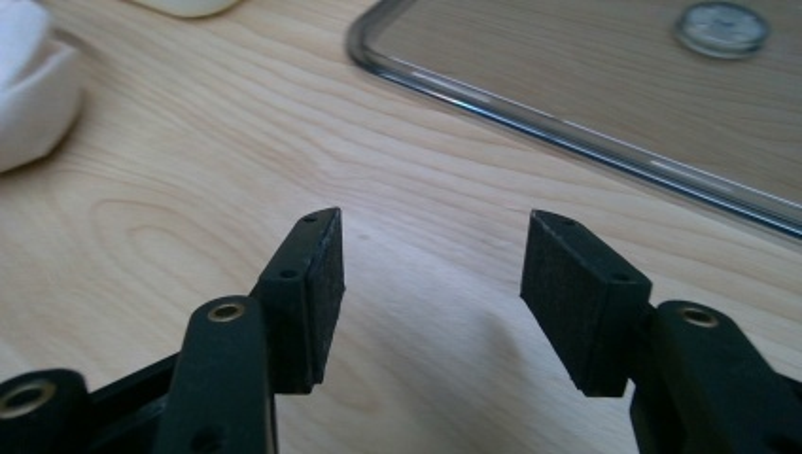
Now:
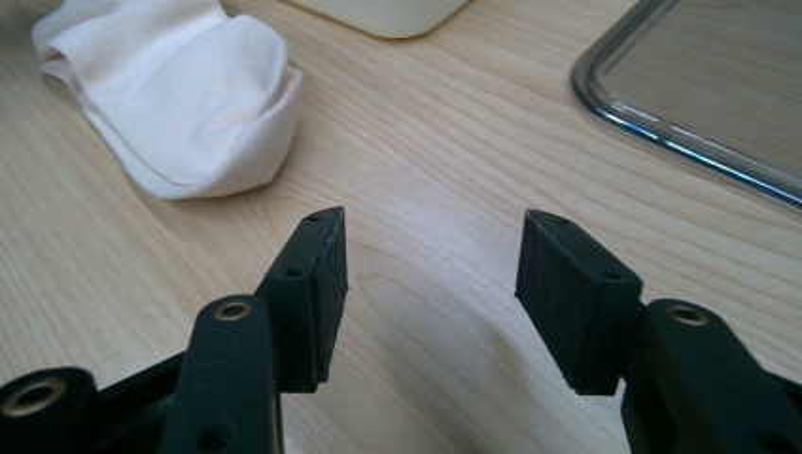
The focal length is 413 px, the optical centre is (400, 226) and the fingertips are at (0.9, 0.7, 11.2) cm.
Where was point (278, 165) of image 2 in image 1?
[54, 139]
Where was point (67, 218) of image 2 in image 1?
out of view
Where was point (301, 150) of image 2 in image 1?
[86, 125]
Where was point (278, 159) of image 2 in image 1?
[51, 133]
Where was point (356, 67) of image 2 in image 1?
[155, 46]
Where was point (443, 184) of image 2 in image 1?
[220, 142]
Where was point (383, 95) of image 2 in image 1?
[176, 70]
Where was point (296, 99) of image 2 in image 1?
[63, 74]
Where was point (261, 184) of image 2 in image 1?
[34, 158]
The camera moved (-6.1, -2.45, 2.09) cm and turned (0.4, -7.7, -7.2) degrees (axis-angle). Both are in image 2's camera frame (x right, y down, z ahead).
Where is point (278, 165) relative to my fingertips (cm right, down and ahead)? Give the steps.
Same point in image 1: (54, 139)
Lens distortion: small
Without the rotation = (54, 139) rotated by (-0.4, 7.7, 7.2) degrees = (151, 114)
Disparity in x = 151 - 278 = -127 px
Pixels from centre = 151 - 400 = -249 px
Depth = (focal length · move right - pixels from centre · move ahead) / disparity = (413 · (-6.1) - (-249) · 2.09) / (-127) = (-2519.3 - (-520.41)) / (-127) = -1998.89 / (-127) = 15.7 cm
Right of the camera = (x - centre x) · depth / focal length = (278 - 400) · 15.7 / 413 = -4.6 cm
Down from the camera = (y - centre y) · depth / focal length = (165 - 226) · 15.7 / 413 = -2.3 cm
From the fingertips = (right, down, depth) - fingertips = (-4.6, -2.3, 15.7) - (0.9, 0.7, 11.2) = (-5.5, -3.0, 4.5) cm
Would the fingertips close on that exact spot? no
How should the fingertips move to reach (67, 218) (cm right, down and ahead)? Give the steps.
Same point in image 1: out of view, so can't triangulate
Depth by eye ≈ 15.9 cm
Right of the camera ≈ -13.0 cm
Down from the camera ≈ -0.3 cm
From the fingertips = (right, down, depth) - fingertips = (-13.0, -0.3, 15.9) - (0.9, 0.7, 11.2) = (-13.9, -1.0, 4.7) cm
Would the fingertips close on that exact spot? no
